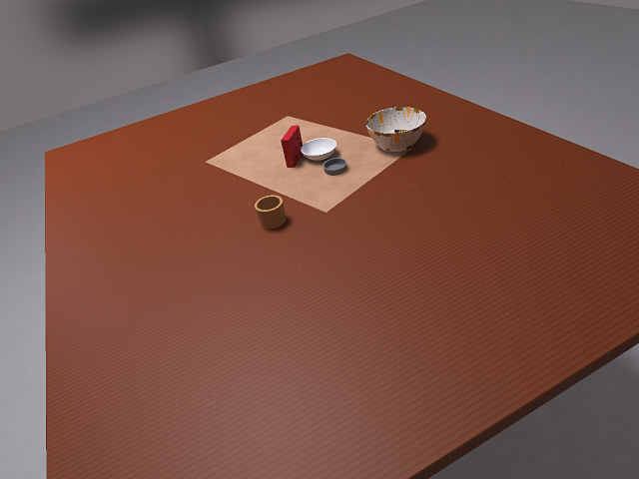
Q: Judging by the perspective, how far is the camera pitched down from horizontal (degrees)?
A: 38
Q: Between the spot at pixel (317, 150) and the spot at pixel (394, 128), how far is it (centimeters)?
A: 22
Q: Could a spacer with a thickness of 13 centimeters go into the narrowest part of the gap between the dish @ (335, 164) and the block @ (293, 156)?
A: No.
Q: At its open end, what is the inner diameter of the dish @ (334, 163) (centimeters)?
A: 5
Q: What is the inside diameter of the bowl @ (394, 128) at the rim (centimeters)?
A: 15
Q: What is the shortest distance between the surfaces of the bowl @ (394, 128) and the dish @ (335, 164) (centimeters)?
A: 9
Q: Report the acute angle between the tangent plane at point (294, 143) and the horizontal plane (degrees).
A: 90
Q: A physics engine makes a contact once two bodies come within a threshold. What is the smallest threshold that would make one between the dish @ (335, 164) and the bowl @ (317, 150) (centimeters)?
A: 2
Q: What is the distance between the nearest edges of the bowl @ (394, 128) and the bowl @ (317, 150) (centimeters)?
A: 9
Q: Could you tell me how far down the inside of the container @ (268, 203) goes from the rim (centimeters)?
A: 4
